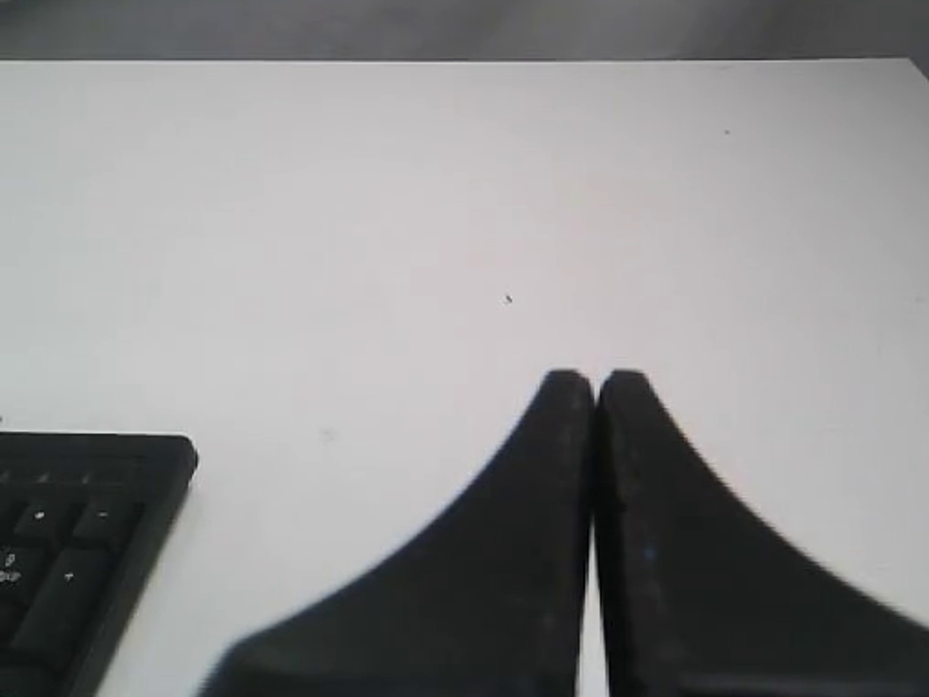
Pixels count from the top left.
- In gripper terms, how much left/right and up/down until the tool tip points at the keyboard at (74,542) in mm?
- 156 millimetres to the left and 113 millimetres down.
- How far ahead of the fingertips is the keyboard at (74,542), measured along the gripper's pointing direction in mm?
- About 129 millimetres.
